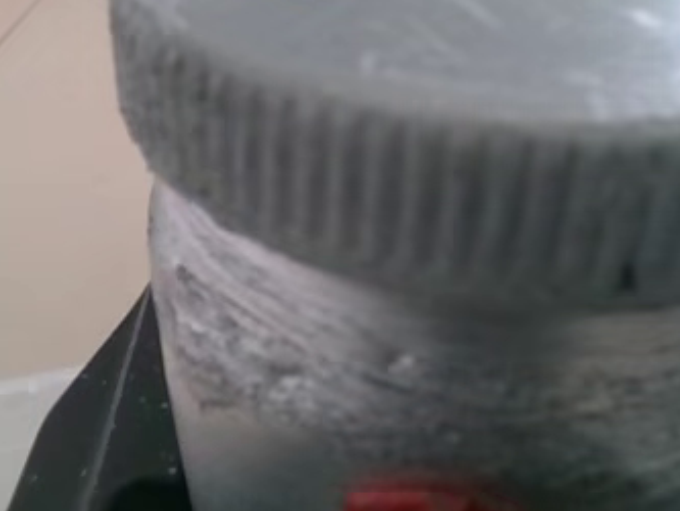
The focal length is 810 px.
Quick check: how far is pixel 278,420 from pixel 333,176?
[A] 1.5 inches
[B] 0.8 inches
B
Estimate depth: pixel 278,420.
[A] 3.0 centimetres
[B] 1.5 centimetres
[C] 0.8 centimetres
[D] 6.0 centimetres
D
